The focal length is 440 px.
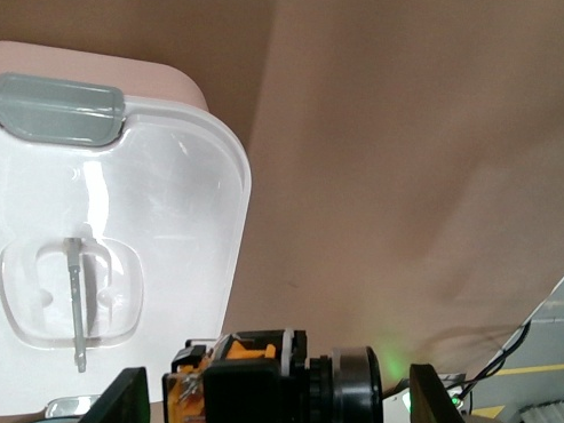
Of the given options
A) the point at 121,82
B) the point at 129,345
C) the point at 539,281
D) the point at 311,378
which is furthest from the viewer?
the point at 539,281

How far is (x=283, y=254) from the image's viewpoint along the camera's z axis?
57.8 centimetres

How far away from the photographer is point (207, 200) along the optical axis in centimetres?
31.1

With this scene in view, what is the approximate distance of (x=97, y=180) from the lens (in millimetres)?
285

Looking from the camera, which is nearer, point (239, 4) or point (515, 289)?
point (239, 4)

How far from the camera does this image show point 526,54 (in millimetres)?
458

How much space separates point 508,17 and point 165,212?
0.382 m

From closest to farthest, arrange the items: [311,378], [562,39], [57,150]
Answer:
[311,378], [57,150], [562,39]

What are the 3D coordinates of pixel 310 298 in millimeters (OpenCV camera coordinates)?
(42, 128, 648)

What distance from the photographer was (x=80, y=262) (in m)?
0.318

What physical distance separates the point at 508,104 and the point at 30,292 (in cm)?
50.9

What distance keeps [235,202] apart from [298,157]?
0.188 metres

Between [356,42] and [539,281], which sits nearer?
[356,42]

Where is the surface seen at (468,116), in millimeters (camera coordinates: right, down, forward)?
(214, -110, 495)

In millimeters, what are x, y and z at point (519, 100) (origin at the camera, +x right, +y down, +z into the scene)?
(275, -129, 494)

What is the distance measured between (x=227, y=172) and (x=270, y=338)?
145 mm

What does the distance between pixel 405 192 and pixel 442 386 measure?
44.7 centimetres

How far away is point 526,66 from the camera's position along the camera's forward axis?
1.533 ft

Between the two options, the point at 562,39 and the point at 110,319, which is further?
the point at 562,39

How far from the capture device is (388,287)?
0.667m

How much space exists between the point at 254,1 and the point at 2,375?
386mm

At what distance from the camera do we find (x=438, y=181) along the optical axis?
55.0 centimetres

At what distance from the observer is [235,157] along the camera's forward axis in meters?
0.297
